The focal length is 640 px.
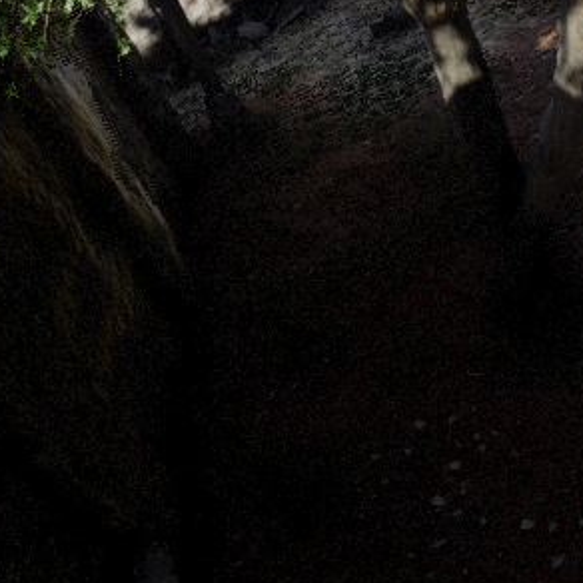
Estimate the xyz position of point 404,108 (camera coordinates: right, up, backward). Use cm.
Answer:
(189, 329, -1251)

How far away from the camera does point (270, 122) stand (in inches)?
577

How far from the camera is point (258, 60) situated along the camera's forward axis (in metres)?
18.1

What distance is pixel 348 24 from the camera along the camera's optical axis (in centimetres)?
1691

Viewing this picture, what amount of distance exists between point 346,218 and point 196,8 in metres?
12.5

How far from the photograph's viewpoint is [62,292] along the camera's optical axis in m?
6.79

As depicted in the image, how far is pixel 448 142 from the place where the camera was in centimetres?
1104

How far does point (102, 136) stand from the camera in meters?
9.42

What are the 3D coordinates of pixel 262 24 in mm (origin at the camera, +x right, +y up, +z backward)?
(-1045, 7771, -19476)

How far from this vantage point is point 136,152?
11.9 metres

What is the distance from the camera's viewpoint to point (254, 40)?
1949 centimetres

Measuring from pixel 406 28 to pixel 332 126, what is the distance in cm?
357

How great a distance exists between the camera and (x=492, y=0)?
14.3 meters

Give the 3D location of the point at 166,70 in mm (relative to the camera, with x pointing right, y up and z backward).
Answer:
(-3987, 6802, -19840)

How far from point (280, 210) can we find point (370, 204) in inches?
71.6
